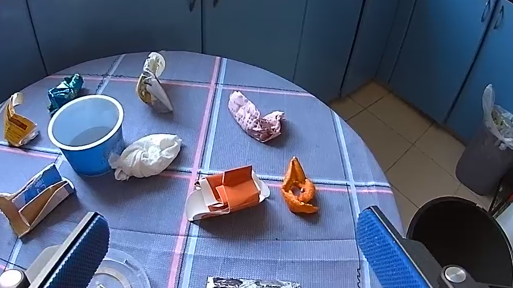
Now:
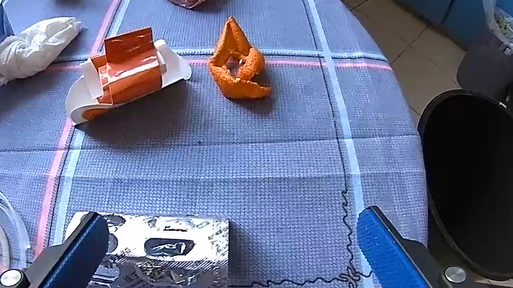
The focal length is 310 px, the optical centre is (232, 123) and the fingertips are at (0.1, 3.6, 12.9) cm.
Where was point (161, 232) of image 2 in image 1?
[264, 287]
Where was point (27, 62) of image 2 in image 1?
[148, 168]
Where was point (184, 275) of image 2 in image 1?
out of view
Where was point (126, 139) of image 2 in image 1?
[229, 233]
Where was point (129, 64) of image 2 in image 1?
[237, 188]
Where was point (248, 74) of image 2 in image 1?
[306, 198]
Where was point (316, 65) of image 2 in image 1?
[345, 191]
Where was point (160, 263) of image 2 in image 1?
out of view
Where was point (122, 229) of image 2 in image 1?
[241, 286]
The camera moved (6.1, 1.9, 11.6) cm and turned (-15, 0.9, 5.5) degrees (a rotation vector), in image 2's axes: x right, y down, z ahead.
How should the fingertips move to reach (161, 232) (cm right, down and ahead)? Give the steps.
In image 1: (264, 287)
Lens distortion: too large to triangulate
Estimated depth ≈ 12.4 cm
Right of the camera ≈ -3.0 cm
Down from the camera ≈ 4.7 cm
Offset = (right, down, depth) − fingertips = (-3.0, 4.7, 12.4) − (0.1, 3.6, 12.9) = (-3.1, 1.1, -0.5) cm
If I closed now, would that point be between the fingertips? maybe
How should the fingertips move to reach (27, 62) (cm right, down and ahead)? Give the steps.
In image 1: (148, 168)
Lens distortion: too large to triangulate
Estimated depth ≈ 18.6 cm
Right of the camera ≈ -15.0 cm
Down from the camera ≈ -4.4 cm
Offset = (right, down, depth) − fingertips = (-15.0, -4.4, 18.6) − (0.1, 3.6, 12.9) = (-15.1, -8.0, 5.7) cm
If I closed now, would that point be between the fingertips? no
